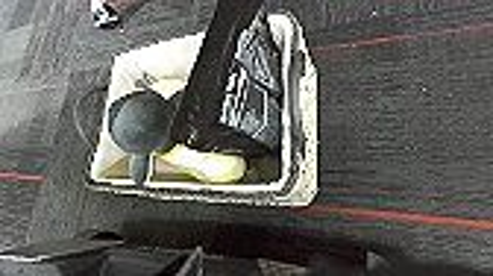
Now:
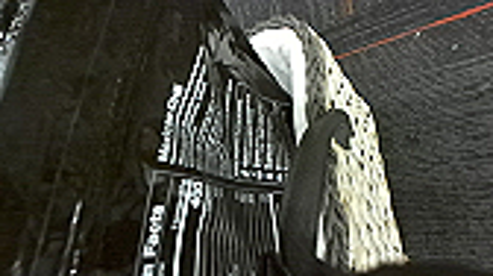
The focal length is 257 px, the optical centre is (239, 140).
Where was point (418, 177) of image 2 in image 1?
[338, 118]
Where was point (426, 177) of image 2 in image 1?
[342, 118]
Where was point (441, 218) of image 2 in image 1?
[344, 138]
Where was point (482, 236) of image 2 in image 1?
[359, 147]
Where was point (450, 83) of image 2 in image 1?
[362, 74]
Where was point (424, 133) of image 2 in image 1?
[345, 97]
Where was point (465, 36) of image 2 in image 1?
[374, 52]
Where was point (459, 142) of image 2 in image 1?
[360, 103]
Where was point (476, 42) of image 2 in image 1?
[378, 56]
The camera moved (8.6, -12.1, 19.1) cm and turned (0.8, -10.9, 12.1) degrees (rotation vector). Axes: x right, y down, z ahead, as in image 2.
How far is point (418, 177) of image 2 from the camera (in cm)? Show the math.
Match in image 1: (338, 118)
Lens distortion: small
Without the rotation = (338, 118) rotated by (-0.8, 10.9, -12.1) degrees = (391, 92)
Disparity in y = 92 - 177 = -85 px
Pixels from centre = 92 - 140 = -48 px
Depth = (focal length × move down - pixels from centre × move ahead) / disparity = (257 × (-12.1) - (-48) × 19.1) / (-85) = (-3109.7 - (-916.8)) / (-85) = -2192.9 / (-85) = 25.8 cm
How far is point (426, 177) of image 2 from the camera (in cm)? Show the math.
Match in image 1: (342, 118)
Lens distortion: small
Without the rotation = (342, 118) rotated by (-0.8, 10.9, -12.1) degrees = (396, 91)
Disparity in y = 91 - 177 = -86 px
Pixels from centre = 91 - 140 = -49 px
Depth = (focal length × move down - pixels from centre × move ahead) / disparity = (257 × (-12.1) - (-49) × 19.1) / (-86) = (-3109.7 - (-935.9)) / (-86) = -2173.8 / (-86) = 25.3 cm
